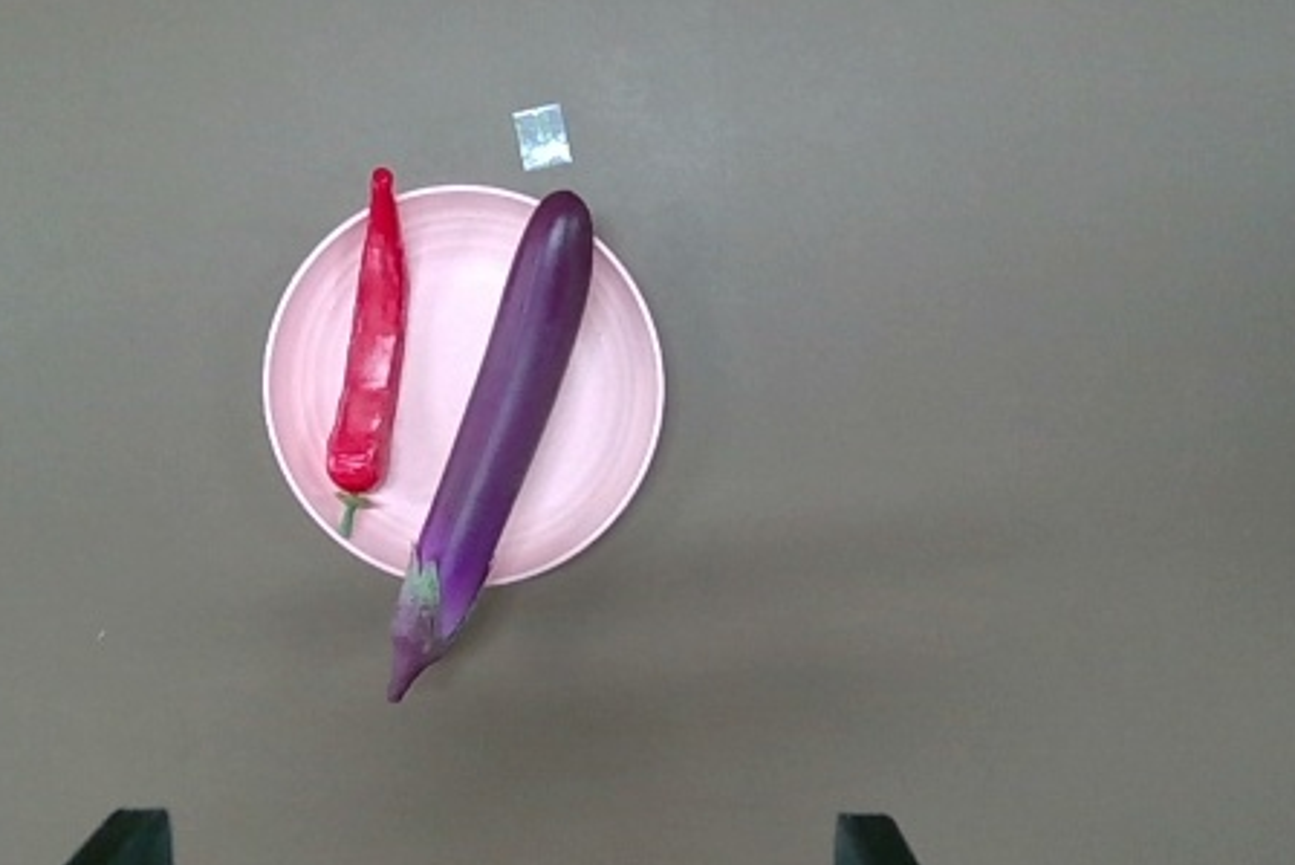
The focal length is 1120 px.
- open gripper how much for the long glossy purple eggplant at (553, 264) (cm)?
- I'd estimate 3.6 cm.
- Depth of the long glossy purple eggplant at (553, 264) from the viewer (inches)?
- 20.7 in from the camera.
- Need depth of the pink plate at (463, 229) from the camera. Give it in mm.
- Estimated at 558 mm.
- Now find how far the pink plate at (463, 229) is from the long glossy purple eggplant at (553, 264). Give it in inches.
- I get 2.3 in.
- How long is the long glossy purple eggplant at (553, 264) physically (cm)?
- close to 25.0 cm
